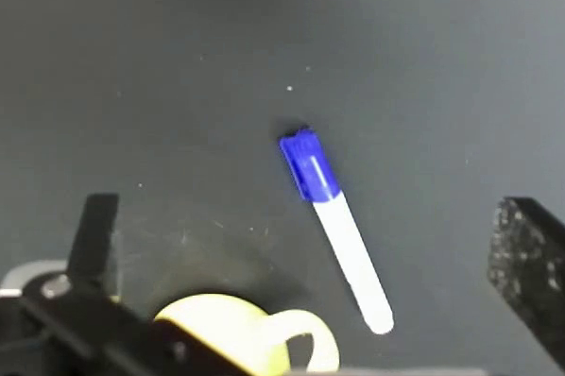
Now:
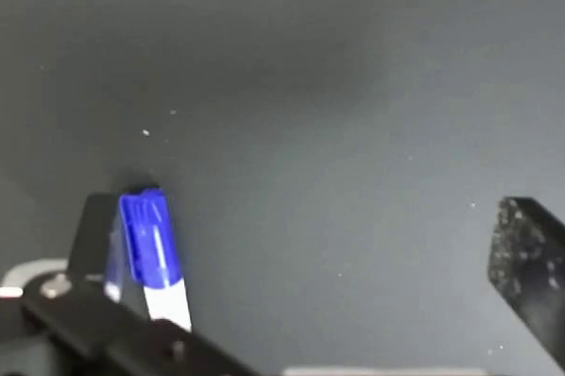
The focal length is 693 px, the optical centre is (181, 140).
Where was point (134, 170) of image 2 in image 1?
[287, 118]
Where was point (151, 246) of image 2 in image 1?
[313, 172]
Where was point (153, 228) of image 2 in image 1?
[312, 158]
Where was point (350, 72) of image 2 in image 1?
[447, 3]
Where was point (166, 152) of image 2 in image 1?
[310, 98]
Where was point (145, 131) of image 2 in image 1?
[291, 86]
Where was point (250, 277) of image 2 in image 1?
[395, 177]
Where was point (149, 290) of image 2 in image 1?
[319, 203]
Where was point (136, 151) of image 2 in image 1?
[287, 102]
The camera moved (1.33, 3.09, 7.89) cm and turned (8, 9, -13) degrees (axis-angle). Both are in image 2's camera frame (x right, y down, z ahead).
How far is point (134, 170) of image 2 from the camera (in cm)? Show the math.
In image 1: (287, 118)
Lens distortion: small
With the camera's turn undone = (287, 118) rotated by (-8, -9, 13) degrees = (170, 226)
Parallax in y = 226 - 170 = 56 px
Pixels from centre = 226 - 140 = 86 px
Depth = (focal length · move down - pixels from centre · move ahead) / parallax = (693 · 3.09 - 86 · 7.89) / 56 = (2141.37 - 678.54) / 56 = 1462.83 / 56 = 26.1 cm
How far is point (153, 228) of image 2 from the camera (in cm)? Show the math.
In image 1: (312, 158)
Lens distortion: small
With the camera's turn undone = (312, 158) rotated by (-8, -9, 13) degrees = (185, 271)
Parallax in y = 271 - 228 = 43 px
Pixels from centre = 271 - 140 = 131 px
Depth = (focal length · move down - pixels from centre · move ahead) / parallax = (693 · 3.09 - 131 · 7.89) / 43 = (2141.37 - 1033.59) / 43 = 1107.78 / 43 = 25.8 cm
